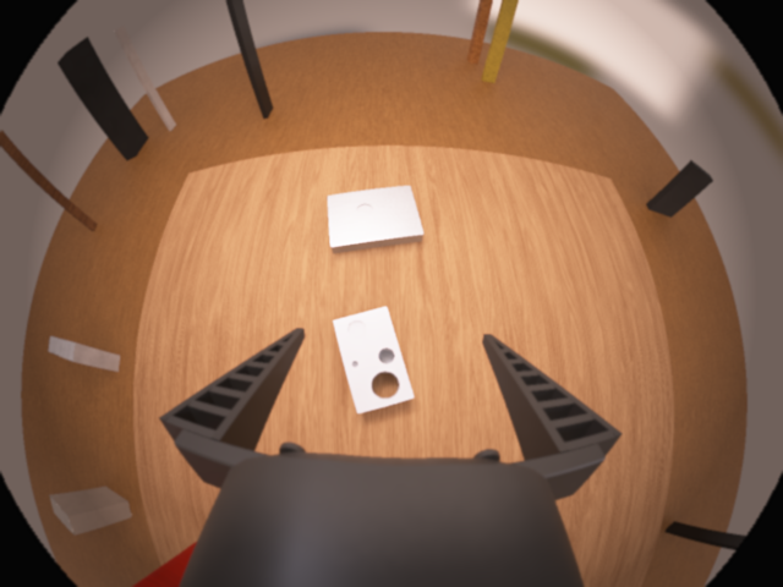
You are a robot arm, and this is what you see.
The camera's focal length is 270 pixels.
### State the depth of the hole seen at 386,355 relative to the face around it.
0.026 metres.

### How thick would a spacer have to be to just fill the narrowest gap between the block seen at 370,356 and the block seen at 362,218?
0.107 metres.

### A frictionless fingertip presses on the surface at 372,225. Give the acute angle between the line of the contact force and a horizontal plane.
90 deg.

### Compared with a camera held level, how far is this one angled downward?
70 deg.

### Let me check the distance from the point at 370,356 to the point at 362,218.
0.212 metres.

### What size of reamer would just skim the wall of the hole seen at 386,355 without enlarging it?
0.021 metres.

